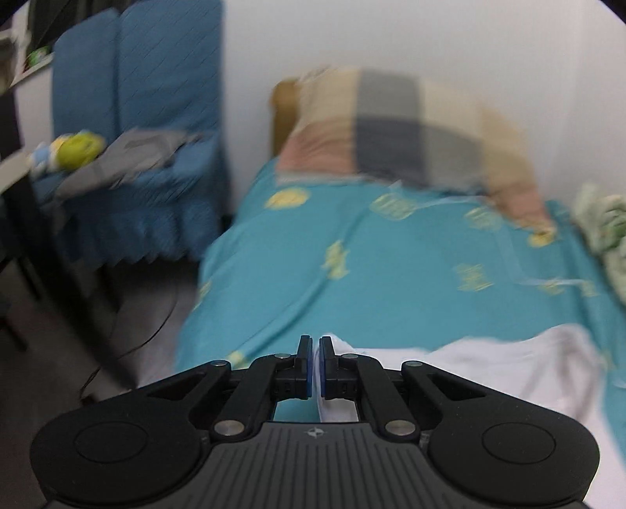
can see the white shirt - Yes
